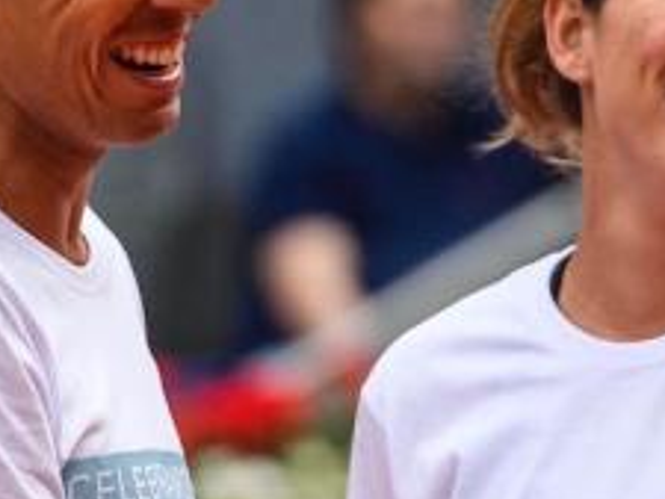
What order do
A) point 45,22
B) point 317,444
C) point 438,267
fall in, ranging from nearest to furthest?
point 45,22, point 317,444, point 438,267

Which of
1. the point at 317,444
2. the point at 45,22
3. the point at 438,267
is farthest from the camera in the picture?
the point at 438,267

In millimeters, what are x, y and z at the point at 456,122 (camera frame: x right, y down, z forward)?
(299, -306, 20374)

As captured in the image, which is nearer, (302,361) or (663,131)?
(663,131)

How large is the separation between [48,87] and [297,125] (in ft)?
39.3

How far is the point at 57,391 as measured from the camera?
8.15 meters

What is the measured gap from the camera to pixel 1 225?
8253mm

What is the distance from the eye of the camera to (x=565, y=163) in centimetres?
897

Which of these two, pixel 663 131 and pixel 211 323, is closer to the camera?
pixel 663 131

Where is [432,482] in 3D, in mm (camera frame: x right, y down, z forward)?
(102, 236, 8569)

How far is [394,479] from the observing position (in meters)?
8.69

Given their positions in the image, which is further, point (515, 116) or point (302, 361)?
point (302, 361)

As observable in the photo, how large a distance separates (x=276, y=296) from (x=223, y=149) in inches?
146

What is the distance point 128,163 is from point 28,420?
1535 cm

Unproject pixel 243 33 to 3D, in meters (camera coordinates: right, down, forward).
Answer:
(-0.26, -0.64, 25.14)

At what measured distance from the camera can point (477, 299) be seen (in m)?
8.77

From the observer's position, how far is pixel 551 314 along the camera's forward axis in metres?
8.64

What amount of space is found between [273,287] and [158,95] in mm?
12252

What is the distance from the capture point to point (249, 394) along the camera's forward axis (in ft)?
57.9

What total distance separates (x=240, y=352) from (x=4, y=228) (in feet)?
42.1

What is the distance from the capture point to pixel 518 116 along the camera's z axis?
9.03 m

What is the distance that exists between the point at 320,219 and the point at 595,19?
11718 mm

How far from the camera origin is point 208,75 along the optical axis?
24676mm
